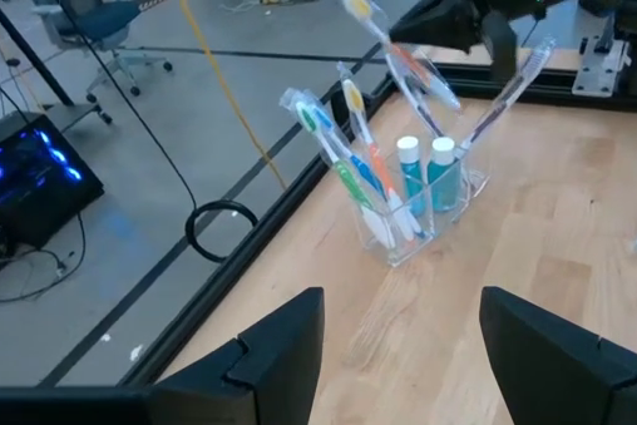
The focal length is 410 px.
will need to grip the blue bottle @ (442, 168), how wide is it

3.5 cm

